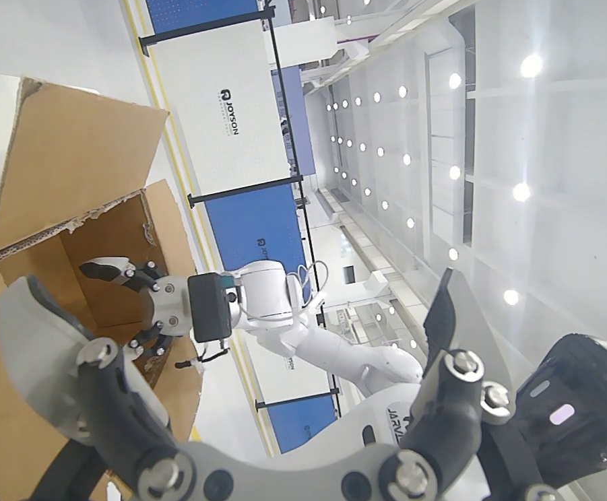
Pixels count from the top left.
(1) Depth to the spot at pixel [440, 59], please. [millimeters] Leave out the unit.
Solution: 6315
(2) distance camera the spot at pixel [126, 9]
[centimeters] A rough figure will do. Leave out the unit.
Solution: 237
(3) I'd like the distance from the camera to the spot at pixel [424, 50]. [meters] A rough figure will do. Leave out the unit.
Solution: 6.59
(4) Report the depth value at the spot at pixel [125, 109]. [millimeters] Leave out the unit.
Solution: 290
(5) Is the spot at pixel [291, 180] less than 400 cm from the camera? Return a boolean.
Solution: true
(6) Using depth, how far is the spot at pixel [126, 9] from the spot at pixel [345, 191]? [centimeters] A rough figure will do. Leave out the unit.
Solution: 736
